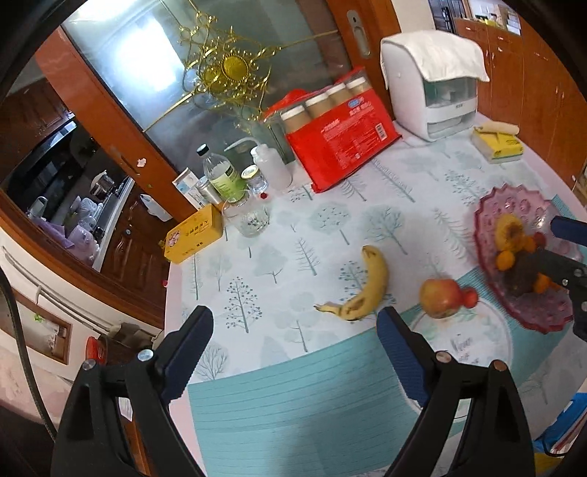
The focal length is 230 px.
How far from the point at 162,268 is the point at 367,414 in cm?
165.3

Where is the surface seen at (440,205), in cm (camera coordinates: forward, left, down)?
(38.2, -30.1, -8.7)

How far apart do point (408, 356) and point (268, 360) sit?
0.333 m

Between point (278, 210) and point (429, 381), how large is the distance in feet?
1.696

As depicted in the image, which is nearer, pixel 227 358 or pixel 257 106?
pixel 227 358

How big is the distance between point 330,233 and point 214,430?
464mm

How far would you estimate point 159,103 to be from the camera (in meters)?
0.433

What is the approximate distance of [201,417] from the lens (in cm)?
33.0

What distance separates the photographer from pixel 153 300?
1.260 metres

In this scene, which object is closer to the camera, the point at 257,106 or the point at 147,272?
the point at 257,106

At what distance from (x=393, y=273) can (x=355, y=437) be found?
0.279 m

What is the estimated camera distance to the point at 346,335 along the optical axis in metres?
0.335

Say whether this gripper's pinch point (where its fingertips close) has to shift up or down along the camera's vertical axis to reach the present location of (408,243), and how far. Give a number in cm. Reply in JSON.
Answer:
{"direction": "up", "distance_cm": 4.4}

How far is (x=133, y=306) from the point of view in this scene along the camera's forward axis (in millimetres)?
1037

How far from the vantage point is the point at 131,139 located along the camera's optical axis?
0.454m

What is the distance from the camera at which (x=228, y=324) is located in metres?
0.427

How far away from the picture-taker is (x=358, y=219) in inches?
17.49

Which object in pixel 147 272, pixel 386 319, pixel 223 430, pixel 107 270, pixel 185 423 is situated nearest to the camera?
pixel 386 319

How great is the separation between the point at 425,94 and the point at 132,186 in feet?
6.421

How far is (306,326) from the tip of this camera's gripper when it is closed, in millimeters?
259

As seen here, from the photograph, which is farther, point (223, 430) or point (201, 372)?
point (201, 372)

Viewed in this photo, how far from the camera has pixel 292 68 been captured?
1.519 feet

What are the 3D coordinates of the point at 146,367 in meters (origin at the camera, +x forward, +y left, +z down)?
(0.061, 0.053, 0.043)

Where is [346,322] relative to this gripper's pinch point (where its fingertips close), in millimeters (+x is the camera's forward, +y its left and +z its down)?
(215, -89, 85)

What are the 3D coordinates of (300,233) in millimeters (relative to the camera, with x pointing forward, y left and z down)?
(482, -18, -31)

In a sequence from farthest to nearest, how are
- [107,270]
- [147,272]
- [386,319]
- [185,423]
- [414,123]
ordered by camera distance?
[147,272], [107,270], [414,123], [185,423], [386,319]

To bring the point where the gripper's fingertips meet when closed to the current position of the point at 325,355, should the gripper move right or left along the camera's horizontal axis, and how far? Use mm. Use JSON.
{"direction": "right", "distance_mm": 54}
